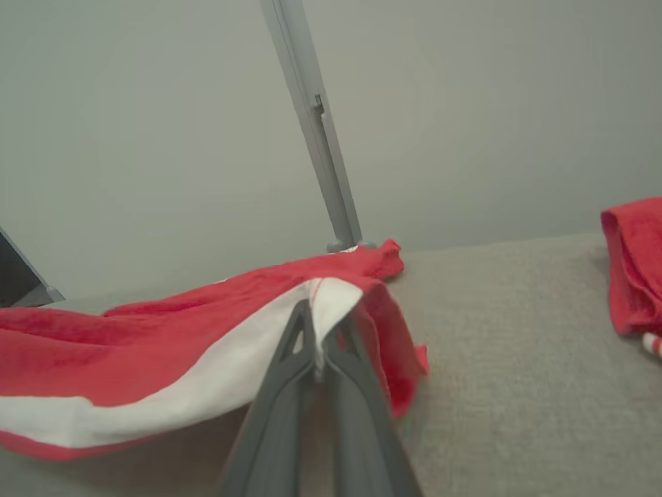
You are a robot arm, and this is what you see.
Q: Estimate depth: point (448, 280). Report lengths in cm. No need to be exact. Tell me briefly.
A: 28 centimeters.
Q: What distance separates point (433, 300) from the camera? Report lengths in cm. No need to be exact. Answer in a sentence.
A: It's about 25 centimeters away.
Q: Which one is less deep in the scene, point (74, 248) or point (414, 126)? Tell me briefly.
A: Should be point (414, 126).
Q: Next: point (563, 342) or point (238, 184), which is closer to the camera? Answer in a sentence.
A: Point (563, 342) is closer.
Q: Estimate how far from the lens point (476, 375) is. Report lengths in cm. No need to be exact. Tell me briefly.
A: Somewhere near 18 centimeters.
